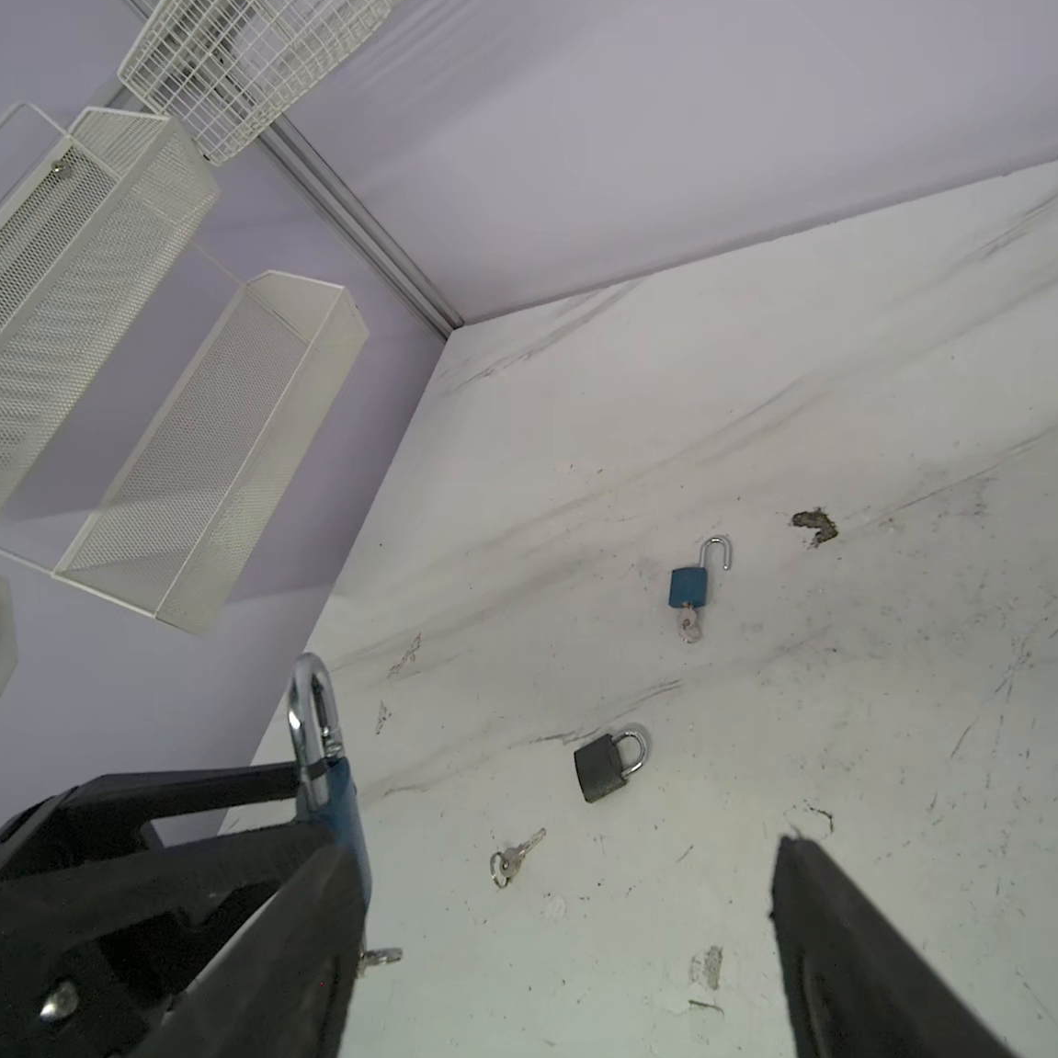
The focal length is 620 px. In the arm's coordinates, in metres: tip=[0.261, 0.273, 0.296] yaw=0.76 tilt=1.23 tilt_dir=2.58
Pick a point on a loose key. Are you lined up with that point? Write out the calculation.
Loose key: at (516, 858)
Spot straight below the gripper: (915, 989)
Error right in the picture ≈ -0.221 m
Error up in the picture ≈ 0.077 m
Picture right, in the arm's axes = (cos(yaw), sin(yaw)) = (cos(0.76), sin(0.76)) = (0.725, 0.689)
Picture up, in the arm's axes = (-sin(yaw), cos(yaw)) = (-0.689, 0.725)
Move = error right * picture right + error up * picture up = -0.221 * (0.725, 0.689) + 0.077 * (-0.689, 0.725) = (-0.213, -0.096) m
New position = tip + move = (0.261, 0.273) + (-0.213, -0.096) = (0.048, 0.177) m
Distance to move = sqrt((-0.213)^2 + (-0.096)^2) = 0.234 m
Lined up (within 0.02 m)? 0.234 >= 0.02, so no
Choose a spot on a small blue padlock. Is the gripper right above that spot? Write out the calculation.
Small blue padlock: at (690, 589)
Spot straight below the gripper: (915, 989)
Error right in the picture ≈ -0.066 m
Error up in the picture ≈ 0.212 m
Picture right, in the arm's axes = (cos(yaw), sin(yaw)) = (cos(0.76), sin(0.76)) = (0.725, 0.689)
Picture up, in the arm's axes = (-sin(yaw), cos(yaw)) = (-0.689, 0.725)
Move = error right * picture right + error up * picture up = -0.066 * (0.725, 0.689) + 0.212 * (-0.689, 0.725) = (-0.194, 0.108) m
New position = tip + move = (0.261, 0.273) + (-0.194, 0.108) = (0.067, 0.381) m
Distance to move = sqrt((-0.194)^2 + 0.108^2) = 0.222 m
Lined up (within 0.02 m)? 0.222 >= 0.02, so no
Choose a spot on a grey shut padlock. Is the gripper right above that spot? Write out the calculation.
Grey shut padlock: at (605, 759)
Spot straight below the gripper: (915, 989)
Error right in the picture ≈ -0.141 m
Error up in the picture ≈ 0.119 m
Picture right, in the arm's axes = (cos(yaw), sin(yaw)) = (cos(0.76), sin(0.76)) = (0.725, 0.689)
Picture up, in the arm's axes = (-sin(yaw), cos(yaw)) = (-0.689, 0.725)
Move = error right * picture right + error up * picture up = -0.141 * (0.725, 0.689) + 0.119 * (-0.689, 0.725) = (-0.184, -0.011) m
New position = tip + move = (0.261, 0.273) + (-0.184, -0.011) = (0.077, 0.262) m
Distance to move = sqrt((-0.184)^2 + (-0.011)^2) = 0.184 m
Lined up (within 0.02 m)? 0.184 >= 0.02, so no
